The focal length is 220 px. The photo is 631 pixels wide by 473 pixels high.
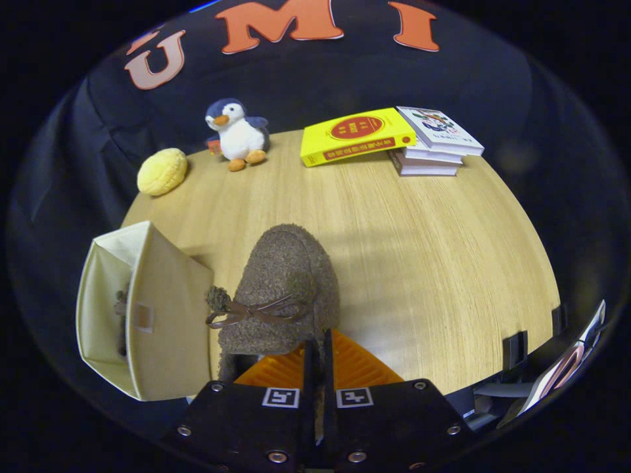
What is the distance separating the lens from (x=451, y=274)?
0.307 metres

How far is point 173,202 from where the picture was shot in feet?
1.652

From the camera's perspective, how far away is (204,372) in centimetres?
23.5

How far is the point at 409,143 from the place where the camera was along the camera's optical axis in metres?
0.391

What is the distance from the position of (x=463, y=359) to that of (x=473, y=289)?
140mm

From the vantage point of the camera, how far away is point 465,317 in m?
0.263

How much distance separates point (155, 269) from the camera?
0.211m

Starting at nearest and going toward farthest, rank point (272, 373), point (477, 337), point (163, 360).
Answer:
1. point (272, 373)
2. point (163, 360)
3. point (477, 337)

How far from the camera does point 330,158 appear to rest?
457 mm

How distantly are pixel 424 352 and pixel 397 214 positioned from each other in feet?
0.923

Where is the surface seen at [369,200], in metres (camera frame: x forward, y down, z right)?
(0.409, -0.081, 0.106)

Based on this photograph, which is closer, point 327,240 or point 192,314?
point 192,314

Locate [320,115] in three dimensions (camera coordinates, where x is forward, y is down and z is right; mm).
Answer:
(601, -452, 15)

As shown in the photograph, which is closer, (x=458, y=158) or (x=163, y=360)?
(x=163, y=360)

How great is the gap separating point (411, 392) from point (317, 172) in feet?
1.571

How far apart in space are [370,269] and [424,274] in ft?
0.306

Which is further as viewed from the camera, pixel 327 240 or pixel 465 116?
pixel 465 116

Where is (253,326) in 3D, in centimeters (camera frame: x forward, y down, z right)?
(11.7, 6.2, -3.8)

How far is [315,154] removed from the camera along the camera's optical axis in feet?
1.475

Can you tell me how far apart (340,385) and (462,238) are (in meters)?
0.382

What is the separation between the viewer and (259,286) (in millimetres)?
142

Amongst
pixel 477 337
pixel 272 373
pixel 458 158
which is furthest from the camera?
pixel 458 158

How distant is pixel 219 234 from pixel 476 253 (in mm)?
507
